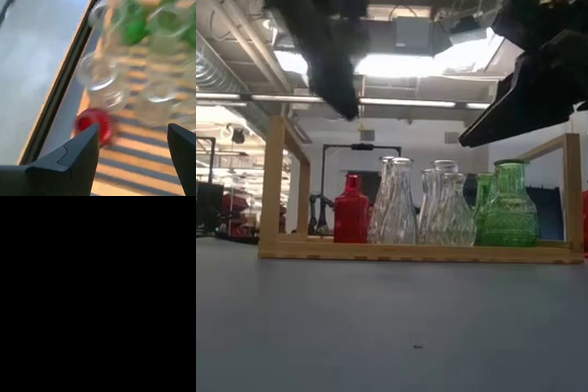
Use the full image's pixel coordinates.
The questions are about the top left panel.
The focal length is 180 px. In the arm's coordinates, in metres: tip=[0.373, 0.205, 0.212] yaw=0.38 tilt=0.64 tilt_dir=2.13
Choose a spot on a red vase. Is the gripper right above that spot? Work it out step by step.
Red vase: at (103, 122)
Where the gripper would land: (139, 143)
Error right in the picture ≈ -0.058 m
Error up in the picture ≈ 0.034 m
Picture right, in the arm's axes = (cos(yaw), sin(yaw)) = (cos(0.38), sin(0.38)) = (0.929, 0.371)
Picture up, in the arm's axes = (-sin(yaw), cos(yaw)) = (-0.371, 0.929)
Move = error right × picture right + error up × picture up = -0.058 × (0.929, 0.371) + 0.034 × (-0.371, 0.929) = (-0.066, 0.010) m
New position = tip + move = (0.373, 0.205) + (-0.066, 0.010) = (0.307, 0.215) m
Distance to move = √((-0.066)² + 0.010²) = 0.067 m
Lined up (within 0.02 m)? 0.067 ≥ 0.02, so no
